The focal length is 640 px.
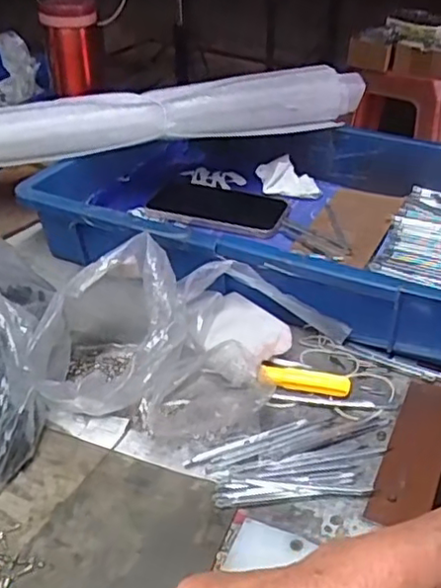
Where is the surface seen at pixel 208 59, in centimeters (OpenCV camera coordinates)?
(-4.3, -85.8, 235.0)

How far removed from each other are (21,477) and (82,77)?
0.478 m

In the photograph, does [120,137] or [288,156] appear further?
[288,156]

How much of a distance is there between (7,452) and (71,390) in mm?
57

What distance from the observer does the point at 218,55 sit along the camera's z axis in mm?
2353

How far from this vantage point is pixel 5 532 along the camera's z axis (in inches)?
15.41

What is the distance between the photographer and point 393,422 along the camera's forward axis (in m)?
0.448

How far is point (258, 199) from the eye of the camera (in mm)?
693

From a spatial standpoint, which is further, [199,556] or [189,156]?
[189,156]

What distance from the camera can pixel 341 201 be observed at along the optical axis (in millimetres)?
694

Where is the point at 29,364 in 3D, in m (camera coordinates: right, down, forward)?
(-0.125, 0.046, 0.431)

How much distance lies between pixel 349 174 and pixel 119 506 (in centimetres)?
45.1

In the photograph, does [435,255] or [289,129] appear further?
[289,129]

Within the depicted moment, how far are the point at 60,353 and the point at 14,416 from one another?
0.222 ft

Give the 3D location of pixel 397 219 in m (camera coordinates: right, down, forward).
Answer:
(0.179, -0.075, 0.632)

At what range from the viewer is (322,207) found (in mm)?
679

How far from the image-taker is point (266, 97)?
0.642 metres

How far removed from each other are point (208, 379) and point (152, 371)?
4.5 centimetres

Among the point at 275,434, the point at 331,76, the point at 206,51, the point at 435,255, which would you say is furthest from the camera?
the point at 206,51

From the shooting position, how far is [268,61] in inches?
95.17

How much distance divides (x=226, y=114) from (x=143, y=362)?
11.90 inches

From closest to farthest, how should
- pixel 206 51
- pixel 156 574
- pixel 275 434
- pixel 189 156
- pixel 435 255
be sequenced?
pixel 156 574 < pixel 275 434 < pixel 435 255 < pixel 189 156 < pixel 206 51

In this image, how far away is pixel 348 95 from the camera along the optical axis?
26.33 inches
